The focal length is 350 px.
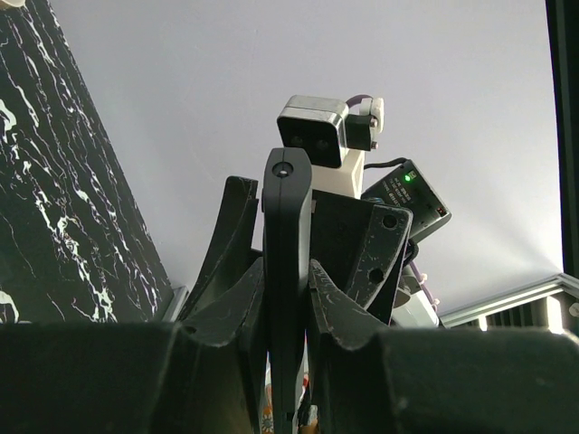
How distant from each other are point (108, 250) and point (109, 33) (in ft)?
1.442

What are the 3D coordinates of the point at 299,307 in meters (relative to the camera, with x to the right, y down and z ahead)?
(0.003, 0.027, 0.107)

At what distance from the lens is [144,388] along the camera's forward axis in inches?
1.27

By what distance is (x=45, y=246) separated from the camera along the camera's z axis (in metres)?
0.395

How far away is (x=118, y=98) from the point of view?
70.5 centimetres

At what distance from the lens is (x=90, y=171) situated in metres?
0.551

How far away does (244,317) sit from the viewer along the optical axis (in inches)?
3.30

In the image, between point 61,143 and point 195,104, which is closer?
point 61,143

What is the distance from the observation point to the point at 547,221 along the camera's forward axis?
2.858ft

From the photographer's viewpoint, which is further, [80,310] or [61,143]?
[61,143]

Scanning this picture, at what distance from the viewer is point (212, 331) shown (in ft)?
0.239

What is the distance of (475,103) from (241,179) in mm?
729

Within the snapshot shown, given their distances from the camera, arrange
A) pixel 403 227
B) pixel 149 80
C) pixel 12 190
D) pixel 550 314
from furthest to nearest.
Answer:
pixel 550 314 → pixel 149 80 → pixel 12 190 → pixel 403 227

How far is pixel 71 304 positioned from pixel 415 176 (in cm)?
40.2

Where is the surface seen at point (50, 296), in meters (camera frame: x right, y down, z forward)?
(-0.261, 0.082, 0.378)

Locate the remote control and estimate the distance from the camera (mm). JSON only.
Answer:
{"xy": [287, 235], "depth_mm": 95}

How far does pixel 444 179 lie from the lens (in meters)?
0.816

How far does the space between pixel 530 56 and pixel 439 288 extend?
0.566 meters
